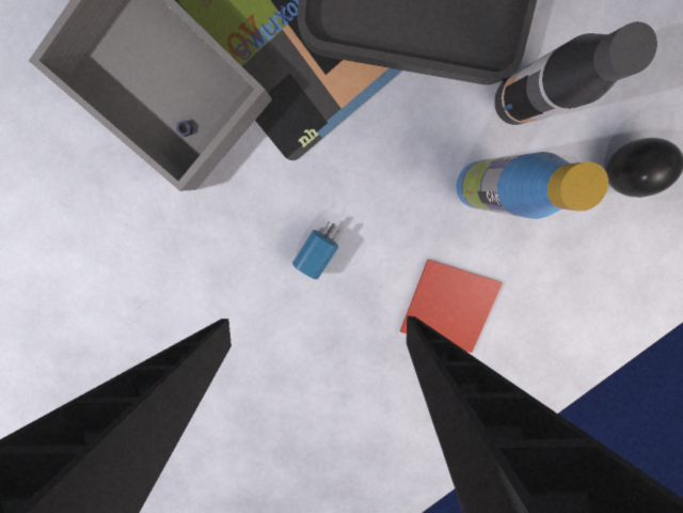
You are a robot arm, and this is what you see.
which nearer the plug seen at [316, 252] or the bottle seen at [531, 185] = bottle
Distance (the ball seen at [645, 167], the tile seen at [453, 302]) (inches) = 8.5
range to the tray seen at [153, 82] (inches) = 12.4
